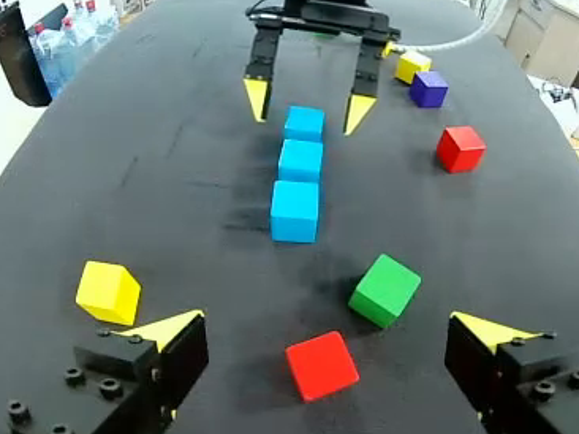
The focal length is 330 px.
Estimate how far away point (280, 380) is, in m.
0.172
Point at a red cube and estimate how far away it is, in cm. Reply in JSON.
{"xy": [321, 363], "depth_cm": 15.5}
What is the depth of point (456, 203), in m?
0.269
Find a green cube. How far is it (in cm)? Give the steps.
Location: (385, 289)
Edge pixels: (361, 278), (407, 307)
Apparent size = √((407 - 361)² + (307 - 278)²) = 54 px
True size ≈ 3.2 cm
Distance from the camera = focal length · true size / apparent size = 330 · 3.2 / 54 = 19.6 cm
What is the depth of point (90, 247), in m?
0.206
